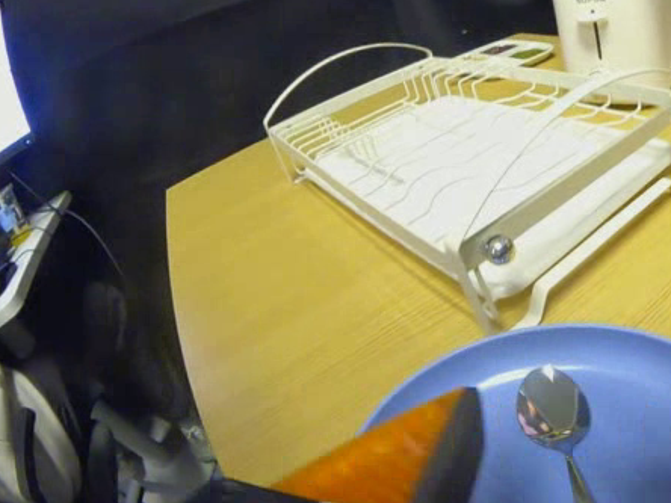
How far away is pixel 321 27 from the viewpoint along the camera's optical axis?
3.464 feet

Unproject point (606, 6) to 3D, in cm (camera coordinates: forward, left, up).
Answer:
(37.4, -24.1, 27.9)

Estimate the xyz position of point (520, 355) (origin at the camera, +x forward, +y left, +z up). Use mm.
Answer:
(235, -90, -62)

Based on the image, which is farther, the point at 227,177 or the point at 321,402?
the point at 227,177

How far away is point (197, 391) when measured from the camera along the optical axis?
0.384 metres

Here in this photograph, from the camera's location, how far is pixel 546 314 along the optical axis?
285mm

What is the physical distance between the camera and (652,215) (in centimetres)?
30.7

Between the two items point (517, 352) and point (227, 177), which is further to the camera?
point (227, 177)

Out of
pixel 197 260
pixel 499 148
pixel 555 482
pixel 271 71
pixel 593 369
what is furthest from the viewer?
pixel 271 71

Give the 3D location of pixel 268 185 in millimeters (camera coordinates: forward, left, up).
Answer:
(683, 97, 98)

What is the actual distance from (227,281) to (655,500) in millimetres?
433

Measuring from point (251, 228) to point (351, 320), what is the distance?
0.851ft

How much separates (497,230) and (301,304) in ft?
0.708

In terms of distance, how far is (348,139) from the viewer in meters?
0.635

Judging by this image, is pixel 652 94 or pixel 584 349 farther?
pixel 652 94

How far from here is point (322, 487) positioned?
10.5 cm

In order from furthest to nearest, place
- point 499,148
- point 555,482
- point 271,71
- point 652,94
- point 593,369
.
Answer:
point 271,71
point 499,148
point 652,94
point 593,369
point 555,482

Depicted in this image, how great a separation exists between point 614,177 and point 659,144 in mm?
58

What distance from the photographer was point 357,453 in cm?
12.2

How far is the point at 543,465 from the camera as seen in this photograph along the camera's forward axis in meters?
0.198

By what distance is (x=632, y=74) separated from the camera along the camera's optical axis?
0.383 metres

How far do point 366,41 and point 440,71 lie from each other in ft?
1.900

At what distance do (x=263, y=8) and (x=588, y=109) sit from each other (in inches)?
32.03
